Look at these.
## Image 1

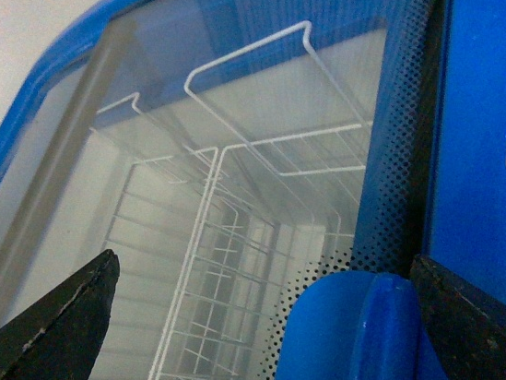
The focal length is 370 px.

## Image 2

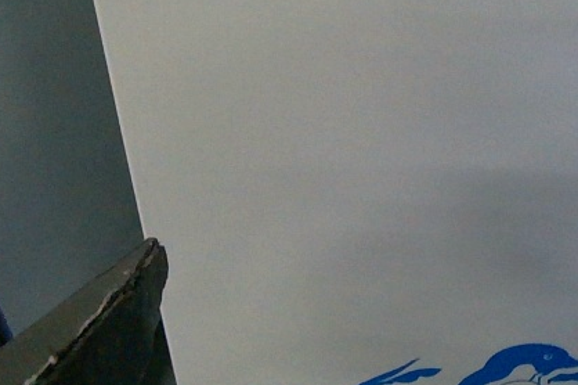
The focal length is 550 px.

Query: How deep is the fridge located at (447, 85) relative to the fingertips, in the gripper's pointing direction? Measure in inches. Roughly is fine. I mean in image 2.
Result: 4
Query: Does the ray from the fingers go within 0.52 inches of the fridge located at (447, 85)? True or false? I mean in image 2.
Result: false
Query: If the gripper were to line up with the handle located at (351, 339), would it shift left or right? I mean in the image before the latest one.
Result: right
